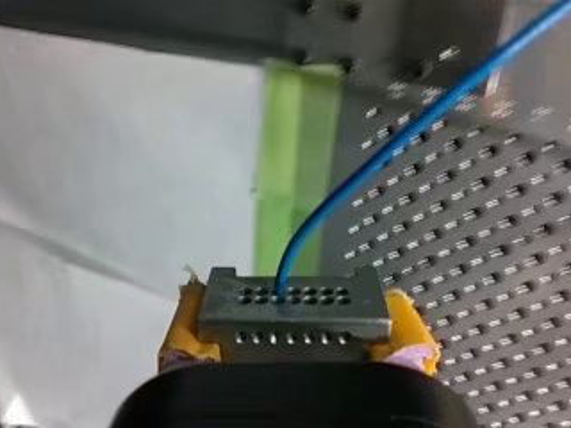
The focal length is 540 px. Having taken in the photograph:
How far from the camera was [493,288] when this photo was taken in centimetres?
34.0

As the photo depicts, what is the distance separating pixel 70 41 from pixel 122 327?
247mm

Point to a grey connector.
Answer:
[289, 298]

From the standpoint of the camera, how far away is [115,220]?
1.455 feet

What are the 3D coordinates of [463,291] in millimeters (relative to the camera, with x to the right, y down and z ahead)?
(115, 51, 349)

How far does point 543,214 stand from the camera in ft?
1.03

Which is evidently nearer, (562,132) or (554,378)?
(562,132)

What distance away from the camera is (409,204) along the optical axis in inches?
13.44

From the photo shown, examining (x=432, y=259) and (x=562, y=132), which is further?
(x=432, y=259)

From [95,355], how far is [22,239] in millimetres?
131

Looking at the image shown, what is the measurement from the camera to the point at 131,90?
1.290 feet

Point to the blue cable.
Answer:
(382, 156)

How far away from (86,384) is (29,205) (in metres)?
0.20

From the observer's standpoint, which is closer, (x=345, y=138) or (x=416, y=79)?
(x=416, y=79)

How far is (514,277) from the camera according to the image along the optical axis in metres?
0.33

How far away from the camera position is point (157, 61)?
1.233ft

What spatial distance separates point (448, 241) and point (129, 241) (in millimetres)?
255

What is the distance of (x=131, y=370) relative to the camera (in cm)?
51.1

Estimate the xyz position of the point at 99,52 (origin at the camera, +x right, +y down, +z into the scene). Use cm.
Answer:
(-13.4, -11.6, 39.2)
